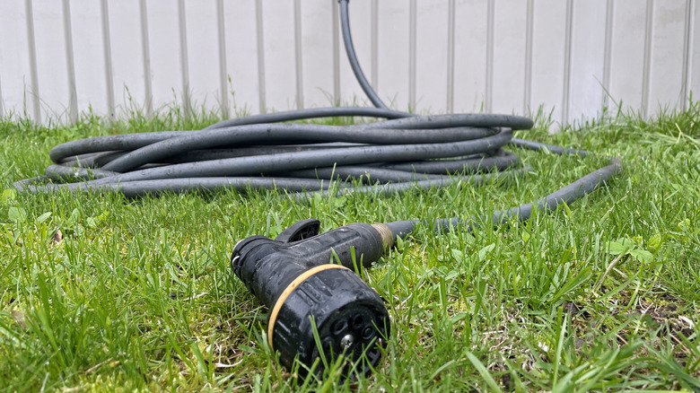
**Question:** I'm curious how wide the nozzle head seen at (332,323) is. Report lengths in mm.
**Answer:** It measures about 60 millimetres.

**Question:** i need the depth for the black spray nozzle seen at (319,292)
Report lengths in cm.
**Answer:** The depth is 39.2 centimetres.

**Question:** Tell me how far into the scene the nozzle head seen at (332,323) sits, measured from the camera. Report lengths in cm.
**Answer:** The nozzle head seen at (332,323) sits about 38.7 centimetres away.

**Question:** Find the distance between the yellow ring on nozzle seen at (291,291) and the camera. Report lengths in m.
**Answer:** Looks like 0.400 metres.

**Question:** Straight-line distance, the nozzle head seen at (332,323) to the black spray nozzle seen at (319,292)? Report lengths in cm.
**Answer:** Around 1.7 centimetres, point to point.

